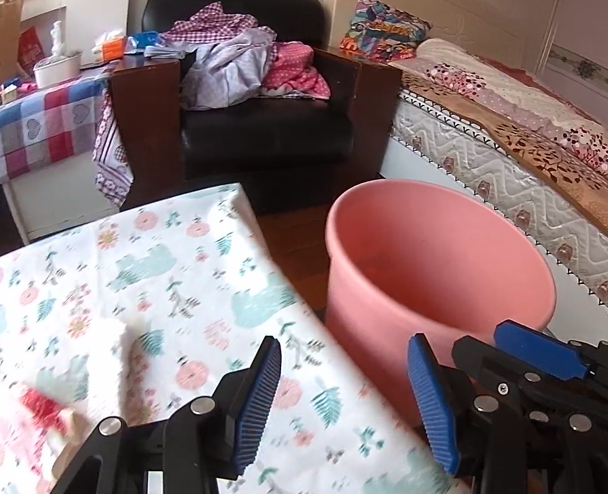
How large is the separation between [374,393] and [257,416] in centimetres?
12.7

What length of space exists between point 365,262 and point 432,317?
13.3cm

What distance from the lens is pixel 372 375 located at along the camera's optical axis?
274mm

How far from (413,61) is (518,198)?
831mm

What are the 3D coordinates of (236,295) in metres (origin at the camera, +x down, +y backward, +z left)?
(0.038, -0.253, 0.054)

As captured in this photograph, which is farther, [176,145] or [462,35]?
[462,35]

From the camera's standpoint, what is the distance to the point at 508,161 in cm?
75.8

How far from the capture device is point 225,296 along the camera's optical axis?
0.253m

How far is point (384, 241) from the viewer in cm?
39.1

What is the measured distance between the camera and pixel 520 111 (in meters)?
0.889

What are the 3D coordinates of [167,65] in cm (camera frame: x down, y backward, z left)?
(-45.7, -68.9, 35.8)

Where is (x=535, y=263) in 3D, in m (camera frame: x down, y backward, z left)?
(0.015, -0.275, -0.235)

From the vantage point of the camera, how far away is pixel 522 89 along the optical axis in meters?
0.958

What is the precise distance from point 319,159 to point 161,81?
0.562 m

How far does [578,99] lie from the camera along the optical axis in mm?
1912

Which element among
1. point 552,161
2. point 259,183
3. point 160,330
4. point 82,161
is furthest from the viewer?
point 259,183

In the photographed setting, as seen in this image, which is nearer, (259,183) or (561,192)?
(561,192)

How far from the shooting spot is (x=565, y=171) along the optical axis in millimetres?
635

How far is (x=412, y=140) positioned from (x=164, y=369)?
1097 millimetres

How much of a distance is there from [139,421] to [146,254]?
0.153 metres

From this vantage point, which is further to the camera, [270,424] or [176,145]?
[176,145]

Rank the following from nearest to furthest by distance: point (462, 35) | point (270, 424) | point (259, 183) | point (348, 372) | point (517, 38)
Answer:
point (270, 424) < point (348, 372) < point (259, 183) < point (462, 35) < point (517, 38)

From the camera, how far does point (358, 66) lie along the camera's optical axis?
3.071ft
